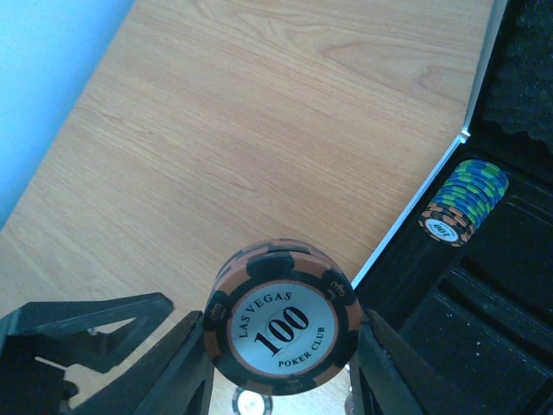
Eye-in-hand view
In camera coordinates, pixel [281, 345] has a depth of 3.3 in.
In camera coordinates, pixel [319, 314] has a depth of 3.3 in.
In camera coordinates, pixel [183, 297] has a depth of 14.4 in.
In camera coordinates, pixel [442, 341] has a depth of 10.7 in.
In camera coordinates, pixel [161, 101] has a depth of 17.0 in.
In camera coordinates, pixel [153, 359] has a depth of 2.5 in.
